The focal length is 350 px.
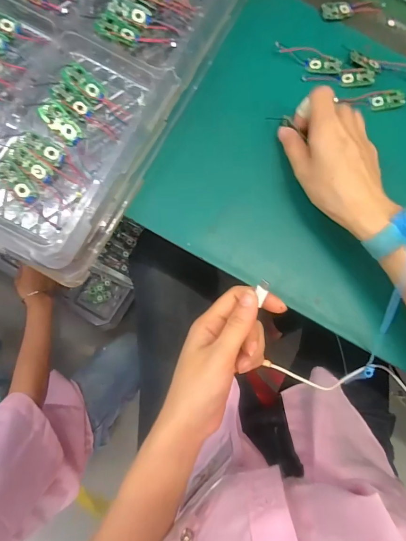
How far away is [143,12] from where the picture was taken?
0.323 meters

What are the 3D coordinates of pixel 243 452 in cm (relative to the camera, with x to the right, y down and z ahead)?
(4.6, 20.2, 38.9)

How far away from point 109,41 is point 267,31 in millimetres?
167

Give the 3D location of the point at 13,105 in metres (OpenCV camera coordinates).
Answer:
(-0.162, -0.143, 0.311)

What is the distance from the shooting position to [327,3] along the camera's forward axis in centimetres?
36.5

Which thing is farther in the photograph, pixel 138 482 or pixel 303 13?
pixel 303 13

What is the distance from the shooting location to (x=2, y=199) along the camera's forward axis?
304 mm

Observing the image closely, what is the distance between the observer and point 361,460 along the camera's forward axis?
413 millimetres

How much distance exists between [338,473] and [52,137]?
1.408 ft

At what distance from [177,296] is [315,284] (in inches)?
9.00

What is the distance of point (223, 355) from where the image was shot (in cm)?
26.8

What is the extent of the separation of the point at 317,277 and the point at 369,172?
4.41 inches

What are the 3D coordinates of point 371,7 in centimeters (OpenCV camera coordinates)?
(18.9, -29.5, 37.7)

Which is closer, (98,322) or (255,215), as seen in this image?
(255,215)

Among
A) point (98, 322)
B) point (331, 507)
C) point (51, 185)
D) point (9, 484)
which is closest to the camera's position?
point (331, 507)

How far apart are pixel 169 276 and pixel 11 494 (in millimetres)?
370

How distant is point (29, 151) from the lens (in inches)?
11.93

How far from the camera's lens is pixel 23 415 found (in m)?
0.561

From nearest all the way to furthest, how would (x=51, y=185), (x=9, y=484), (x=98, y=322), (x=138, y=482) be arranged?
(x=138, y=482), (x=51, y=185), (x=9, y=484), (x=98, y=322)

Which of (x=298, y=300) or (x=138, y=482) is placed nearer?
(x=138, y=482)

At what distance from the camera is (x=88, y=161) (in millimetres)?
313

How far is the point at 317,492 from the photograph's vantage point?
0.264m

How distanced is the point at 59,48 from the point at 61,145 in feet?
0.300
